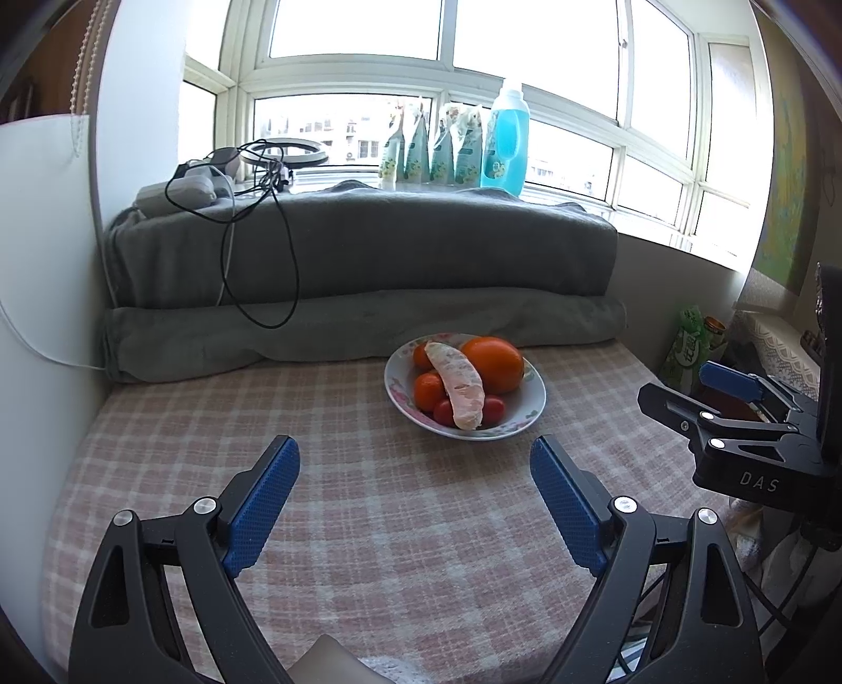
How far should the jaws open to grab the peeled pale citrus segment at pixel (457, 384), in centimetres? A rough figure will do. Looks like 4 cm.
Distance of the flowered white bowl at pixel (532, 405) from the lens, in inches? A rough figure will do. The camera is 13 in from the flowered white bowl at pixel (532, 405).
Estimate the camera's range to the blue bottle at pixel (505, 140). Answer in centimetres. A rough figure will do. It's roughly 63 cm from the lens.
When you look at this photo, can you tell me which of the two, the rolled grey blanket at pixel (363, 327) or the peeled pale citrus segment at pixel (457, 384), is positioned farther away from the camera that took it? The rolled grey blanket lies farther out.
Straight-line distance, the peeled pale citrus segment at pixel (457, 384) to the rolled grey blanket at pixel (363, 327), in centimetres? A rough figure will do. Somewhere around 15 cm.
